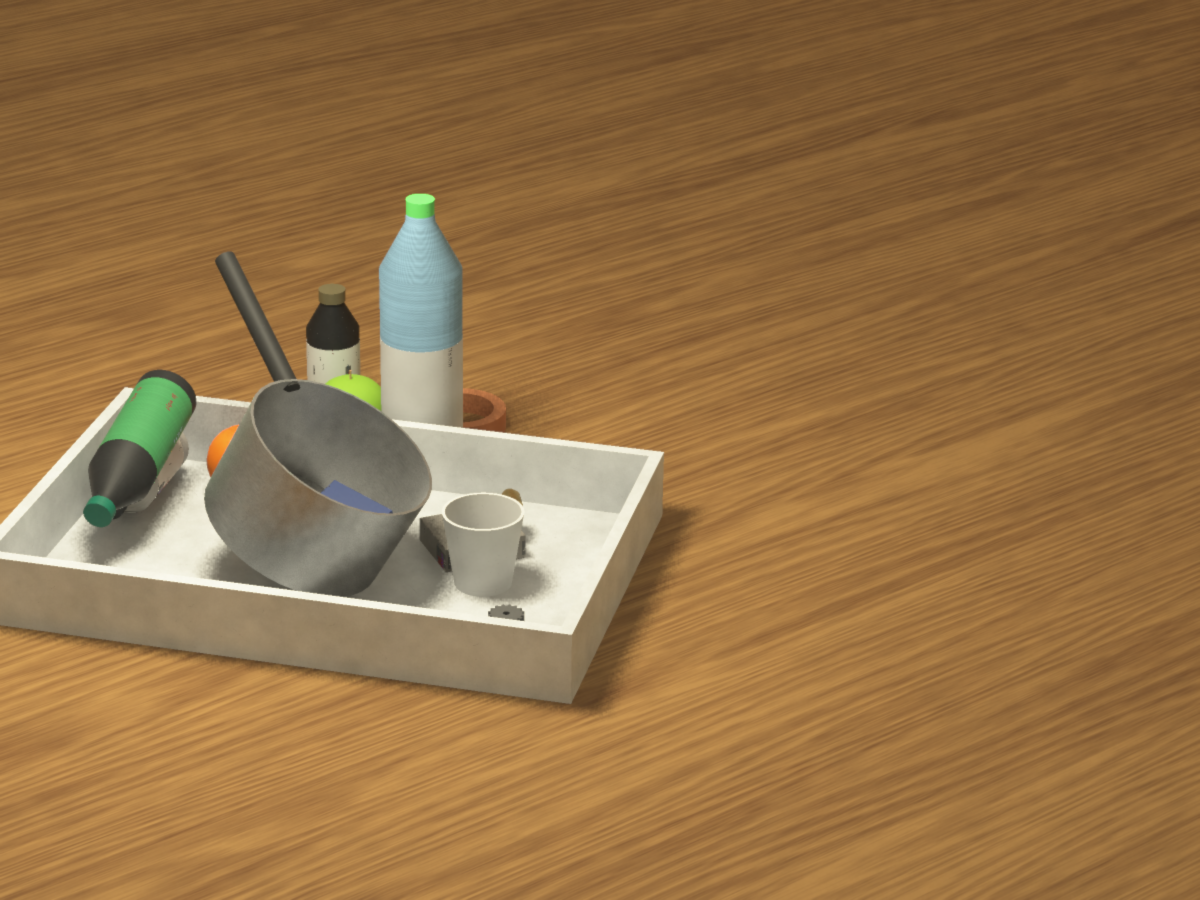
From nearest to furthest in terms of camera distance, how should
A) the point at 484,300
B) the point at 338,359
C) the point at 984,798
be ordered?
the point at 984,798 → the point at 338,359 → the point at 484,300

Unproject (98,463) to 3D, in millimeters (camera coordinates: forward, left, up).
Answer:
(3089, 507, -14)

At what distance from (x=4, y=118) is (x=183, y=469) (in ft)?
3.814

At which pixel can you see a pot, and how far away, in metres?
(320, 454), 3.145 metres

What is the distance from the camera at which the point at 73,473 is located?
316.5 centimetres

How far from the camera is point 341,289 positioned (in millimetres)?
3376

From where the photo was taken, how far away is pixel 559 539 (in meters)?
3.172

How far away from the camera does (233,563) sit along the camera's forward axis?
10.214ft

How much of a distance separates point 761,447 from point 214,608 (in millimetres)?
728

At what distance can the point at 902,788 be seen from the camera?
9.046 feet

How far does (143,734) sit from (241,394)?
740mm

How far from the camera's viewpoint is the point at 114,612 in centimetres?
295.9

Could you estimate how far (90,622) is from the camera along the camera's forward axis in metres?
2.971

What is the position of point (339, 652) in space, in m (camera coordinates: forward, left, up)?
(2.917, 0.249, -0.194)

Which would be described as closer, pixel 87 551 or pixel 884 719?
pixel 884 719

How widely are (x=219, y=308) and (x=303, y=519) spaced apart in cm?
80.2

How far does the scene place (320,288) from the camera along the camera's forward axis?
3377 millimetres

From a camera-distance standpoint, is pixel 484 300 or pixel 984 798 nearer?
pixel 984 798
